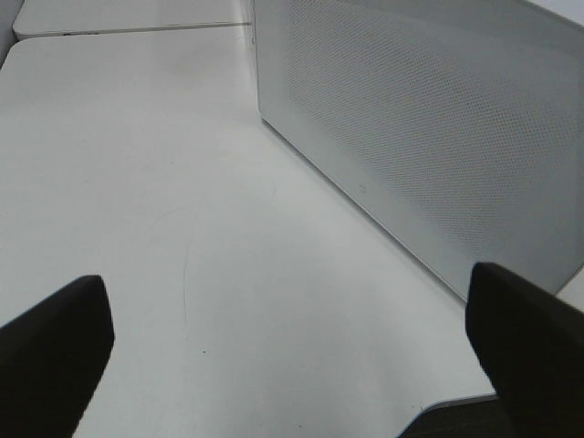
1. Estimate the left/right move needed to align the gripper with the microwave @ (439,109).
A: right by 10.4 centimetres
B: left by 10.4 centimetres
A
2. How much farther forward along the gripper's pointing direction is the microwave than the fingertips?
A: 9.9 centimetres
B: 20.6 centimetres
B
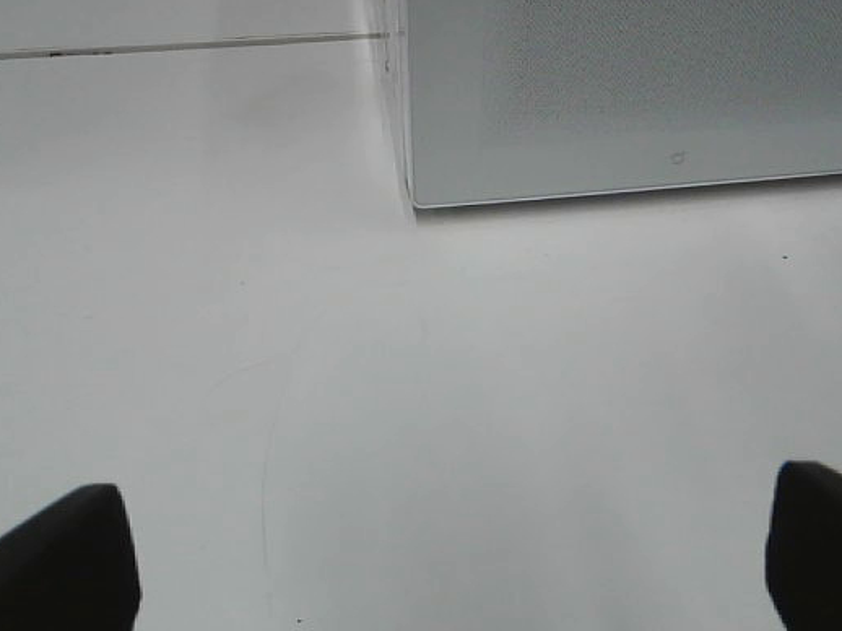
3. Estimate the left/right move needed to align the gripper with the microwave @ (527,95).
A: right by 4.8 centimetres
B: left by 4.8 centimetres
A
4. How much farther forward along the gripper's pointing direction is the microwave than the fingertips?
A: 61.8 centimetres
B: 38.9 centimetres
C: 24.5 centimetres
B
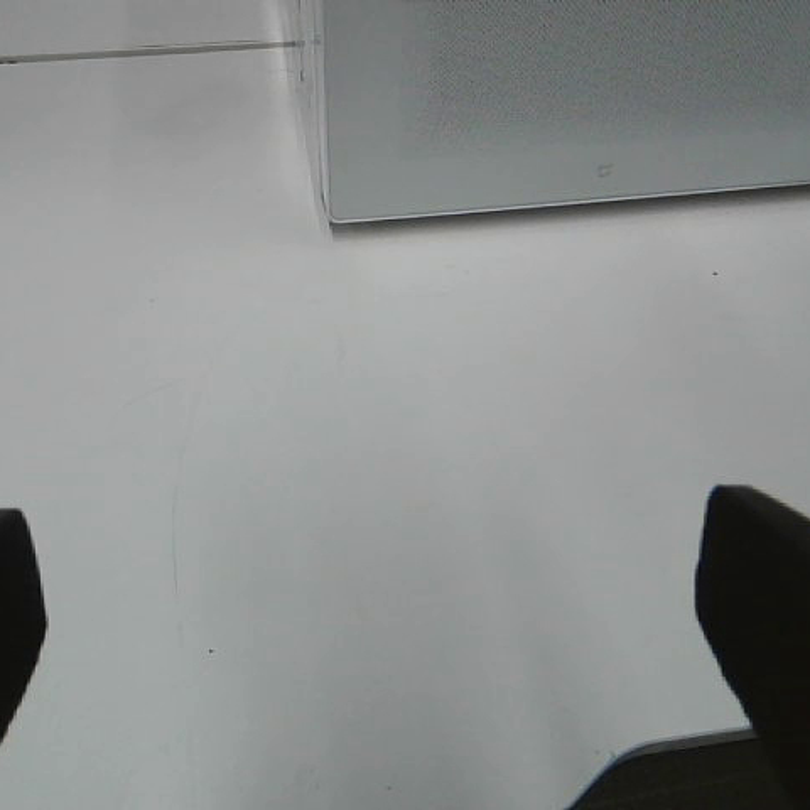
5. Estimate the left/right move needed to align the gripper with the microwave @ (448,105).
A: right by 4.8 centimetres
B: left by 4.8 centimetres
A
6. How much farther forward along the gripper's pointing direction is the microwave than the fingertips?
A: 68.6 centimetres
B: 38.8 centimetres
B
